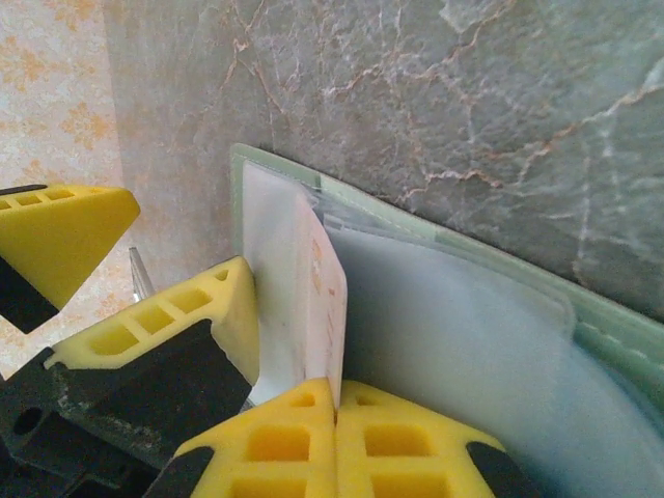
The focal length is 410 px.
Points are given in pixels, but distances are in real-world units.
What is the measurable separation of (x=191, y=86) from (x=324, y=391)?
0.581 feet

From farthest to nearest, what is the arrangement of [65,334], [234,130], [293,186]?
[65,334], [234,130], [293,186]

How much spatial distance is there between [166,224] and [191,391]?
236 millimetres

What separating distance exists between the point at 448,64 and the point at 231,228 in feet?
0.436

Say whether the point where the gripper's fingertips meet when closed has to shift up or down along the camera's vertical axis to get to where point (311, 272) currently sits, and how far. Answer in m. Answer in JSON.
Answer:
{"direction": "up", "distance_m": 0.028}

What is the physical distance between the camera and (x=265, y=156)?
0.137 meters

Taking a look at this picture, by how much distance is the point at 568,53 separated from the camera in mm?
53

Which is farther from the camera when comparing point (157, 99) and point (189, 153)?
point (157, 99)

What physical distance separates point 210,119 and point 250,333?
0.346 feet

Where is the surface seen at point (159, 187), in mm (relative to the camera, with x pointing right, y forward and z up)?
(-140, 321, 46)

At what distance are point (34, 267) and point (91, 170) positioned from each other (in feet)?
1.445

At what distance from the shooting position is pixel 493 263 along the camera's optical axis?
67 millimetres

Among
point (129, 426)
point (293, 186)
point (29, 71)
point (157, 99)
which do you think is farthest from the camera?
point (29, 71)

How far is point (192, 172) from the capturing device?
8.94 inches

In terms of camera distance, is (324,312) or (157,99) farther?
(157,99)

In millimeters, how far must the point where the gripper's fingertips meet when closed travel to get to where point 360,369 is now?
11

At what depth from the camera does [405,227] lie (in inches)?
3.32

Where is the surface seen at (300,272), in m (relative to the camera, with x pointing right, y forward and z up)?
(-0.011, 0.122, -0.008)

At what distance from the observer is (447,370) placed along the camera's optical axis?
0.258 feet

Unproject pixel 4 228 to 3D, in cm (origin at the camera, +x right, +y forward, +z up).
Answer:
(-13.1, 15.9, 0.7)

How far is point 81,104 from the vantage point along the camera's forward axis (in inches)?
20.20

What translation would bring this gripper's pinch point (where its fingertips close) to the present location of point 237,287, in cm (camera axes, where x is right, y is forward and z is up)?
(-3.2, 3.5, 2.2)

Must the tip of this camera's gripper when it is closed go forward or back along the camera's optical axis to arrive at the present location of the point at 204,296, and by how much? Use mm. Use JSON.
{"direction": "forward", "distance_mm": 31}

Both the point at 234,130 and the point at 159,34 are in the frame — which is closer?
the point at 234,130

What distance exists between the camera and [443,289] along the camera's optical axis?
0.078m

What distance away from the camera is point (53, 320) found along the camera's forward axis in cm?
59.5

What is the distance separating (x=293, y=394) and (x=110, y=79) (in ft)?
1.883
